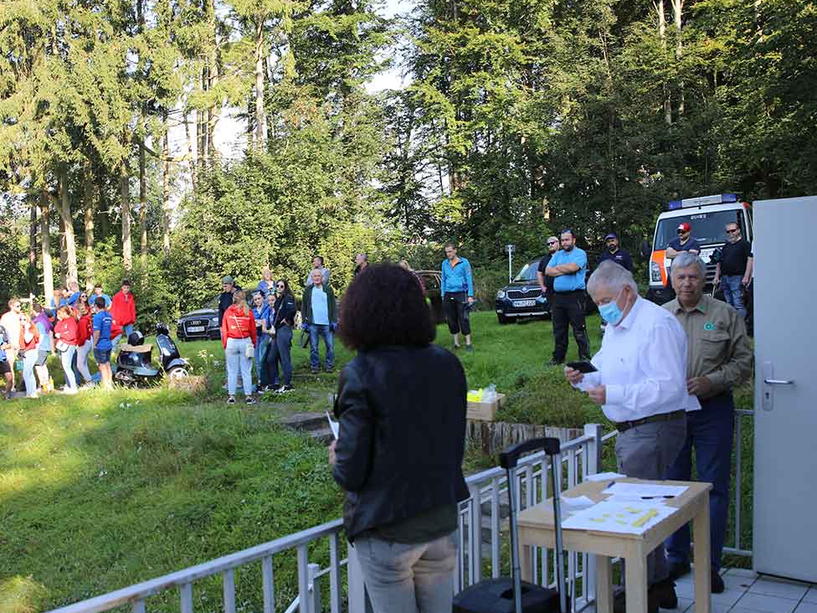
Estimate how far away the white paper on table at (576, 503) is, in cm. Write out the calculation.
Opposite edges: (561, 503), (595, 503)
True size ≈ 15.9 cm
Apparent size = 595 - 561 = 34 px
Focal length ≈ 780 px
Distance = focal length * true size / apparent size = 780 * 15.9 / 34 = 364.8 cm
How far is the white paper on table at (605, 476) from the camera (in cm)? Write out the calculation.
Opposite edges: (584, 479), (624, 475)
True size ≈ 21.7 cm
Apparent size = sqrt((624 - 584)^2 + (479 - 475)^2) = 40 px
Distance = focal length * true size / apparent size = 780 * 21.7 / 40 = 423.1 cm
